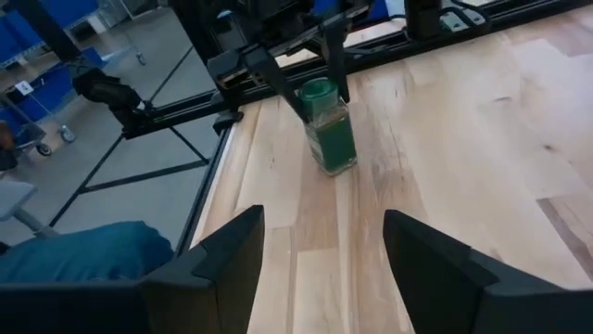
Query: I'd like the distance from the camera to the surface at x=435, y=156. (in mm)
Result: 340
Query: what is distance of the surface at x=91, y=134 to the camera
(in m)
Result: 3.064
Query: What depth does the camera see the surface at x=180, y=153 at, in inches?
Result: 84.1
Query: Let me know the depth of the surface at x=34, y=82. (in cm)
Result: 307.7
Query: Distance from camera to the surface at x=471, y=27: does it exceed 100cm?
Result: nope
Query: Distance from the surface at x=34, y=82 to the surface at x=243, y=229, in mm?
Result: 4139
